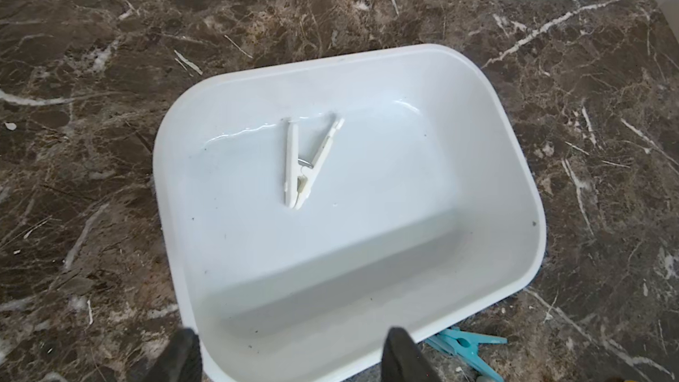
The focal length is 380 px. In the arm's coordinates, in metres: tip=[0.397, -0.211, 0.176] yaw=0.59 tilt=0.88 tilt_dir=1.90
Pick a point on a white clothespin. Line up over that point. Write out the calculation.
White clothespin: at (300, 175)
Going straight down, the gripper lands at: (213, 319)
Gap right in the picture ≈ 0.053 m
Gap up in the picture ≈ 0.087 m
Picture right, in the arm's axes = (cos(yaw), sin(yaw)) = (cos(0.59), sin(0.59)) = (0.831, 0.556)
Picture up, in the arm's axes = (-sin(yaw), cos(yaw)) = (-0.556, 0.831)
Move = gap right × picture right + gap up × picture up = 0.053 × (0.831, 0.556) + 0.087 × (-0.556, 0.831) = (-0.004, 0.102) m
New position = tip + move = (0.397, -0.211) + (-0.004, 0.102) = (0.393, -0.109) m
Length of the move = √((-0.004)² + 0.102²) = 0.102 m
Already lined up (within 0.02 m)? 0.102 ≥ 0.02, so no
